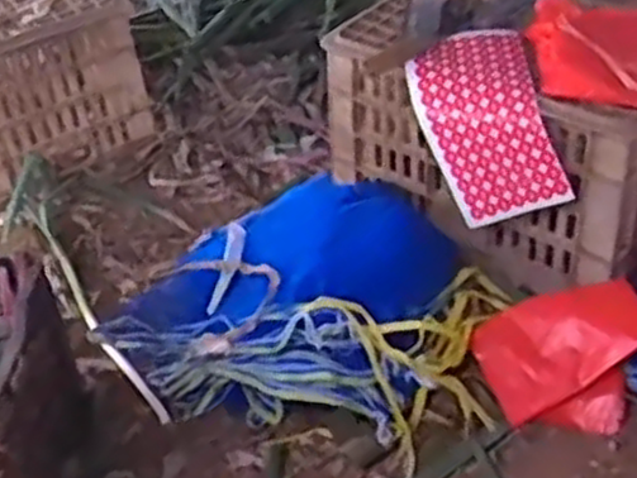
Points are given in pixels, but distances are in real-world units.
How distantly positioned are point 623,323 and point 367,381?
1.065ft

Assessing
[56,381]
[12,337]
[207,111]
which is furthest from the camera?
[207,111]

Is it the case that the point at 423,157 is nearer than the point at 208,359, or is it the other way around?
the point at 208,359

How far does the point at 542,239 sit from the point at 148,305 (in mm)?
565

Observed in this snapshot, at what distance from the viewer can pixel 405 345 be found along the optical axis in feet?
3.842

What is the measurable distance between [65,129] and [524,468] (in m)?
0.946

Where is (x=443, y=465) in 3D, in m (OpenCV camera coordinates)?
(0.152, 0.276, 1.153)

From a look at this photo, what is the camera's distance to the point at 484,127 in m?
1.240

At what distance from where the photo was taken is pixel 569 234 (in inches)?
50.19

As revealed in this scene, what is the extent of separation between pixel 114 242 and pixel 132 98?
264 mm

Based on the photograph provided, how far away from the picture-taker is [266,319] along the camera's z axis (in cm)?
122.2

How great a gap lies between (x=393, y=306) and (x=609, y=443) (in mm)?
318

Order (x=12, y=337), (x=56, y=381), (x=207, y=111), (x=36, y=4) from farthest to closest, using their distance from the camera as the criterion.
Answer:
(x=207, y=111) > (x=36, y=4) > (x=56, y=381) > (x=12, y=337)

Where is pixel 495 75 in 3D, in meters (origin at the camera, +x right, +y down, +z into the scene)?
(0.235, -0.217, 1.242)

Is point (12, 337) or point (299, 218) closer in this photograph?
point (12, 337)

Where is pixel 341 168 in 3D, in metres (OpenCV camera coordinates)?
(0.037, -0.113, 1.511)

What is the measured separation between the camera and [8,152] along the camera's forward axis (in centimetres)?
155.5

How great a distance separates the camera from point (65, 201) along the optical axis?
5.168ft

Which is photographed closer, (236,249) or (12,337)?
(12,337)

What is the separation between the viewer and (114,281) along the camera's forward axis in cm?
145.4

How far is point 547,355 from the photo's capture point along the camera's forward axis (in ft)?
3.932

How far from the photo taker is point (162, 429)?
1229mm

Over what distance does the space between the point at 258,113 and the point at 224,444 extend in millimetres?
681
